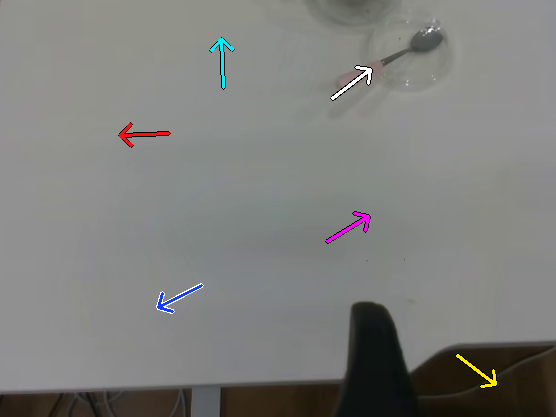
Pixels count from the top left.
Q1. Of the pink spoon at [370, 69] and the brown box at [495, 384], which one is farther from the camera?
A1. brown box

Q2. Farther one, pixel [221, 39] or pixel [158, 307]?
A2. pixel [221, 39]

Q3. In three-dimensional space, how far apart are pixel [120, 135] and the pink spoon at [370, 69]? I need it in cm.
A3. 25.4

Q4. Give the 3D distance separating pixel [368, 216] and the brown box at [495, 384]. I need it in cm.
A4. 85.1

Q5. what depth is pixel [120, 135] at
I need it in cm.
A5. 54.8

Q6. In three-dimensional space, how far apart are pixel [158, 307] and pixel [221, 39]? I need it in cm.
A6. 29.0

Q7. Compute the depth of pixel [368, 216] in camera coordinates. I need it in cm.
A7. 50.4

